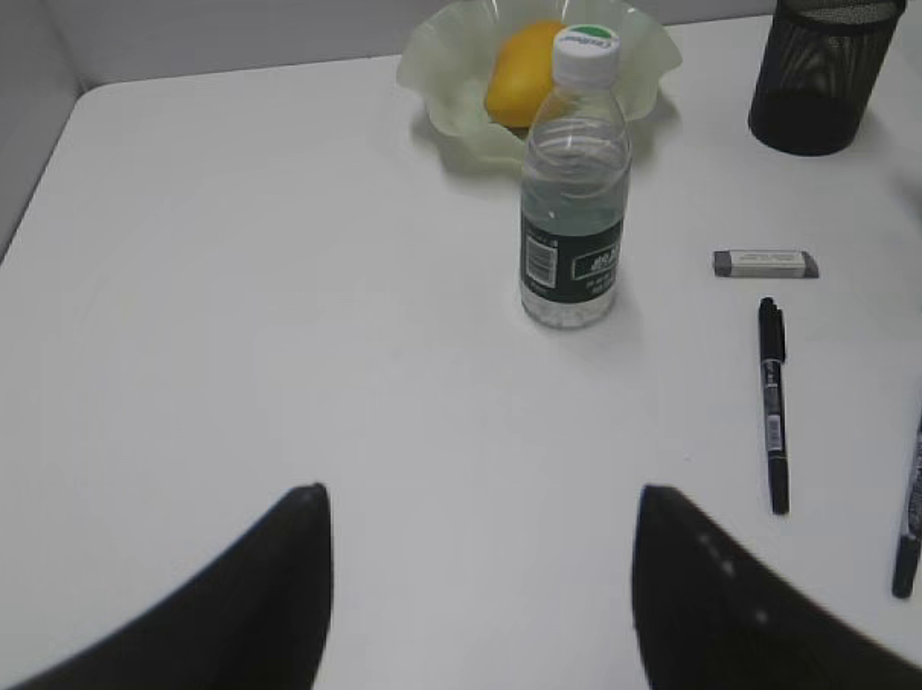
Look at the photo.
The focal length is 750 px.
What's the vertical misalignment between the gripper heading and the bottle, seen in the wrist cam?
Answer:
Should be 32 mm up.
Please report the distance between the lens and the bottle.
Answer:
Roughly 366 mm from the viewpoint.
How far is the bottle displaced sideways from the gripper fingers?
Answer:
It comes to 52 mm to the right.
